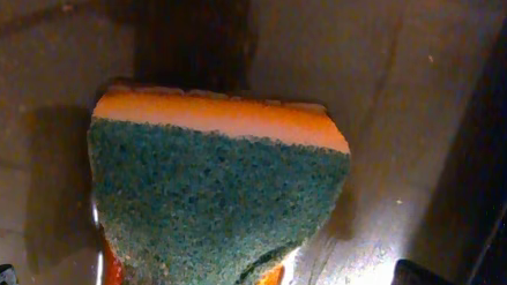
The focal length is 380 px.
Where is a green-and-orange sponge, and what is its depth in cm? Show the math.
Position in the image: (218, 208)
Edges: (97, 220), (326, 220)
Apparent size = 326 - 97 = 229 px
Real size ~ 5.0 cm
Depth = focal length * real size / apparent size = 380 * 5.0 / 229 = 8.3 cm
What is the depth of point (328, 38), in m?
0.093
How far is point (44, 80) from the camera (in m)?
0.092
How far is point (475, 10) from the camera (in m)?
0.091
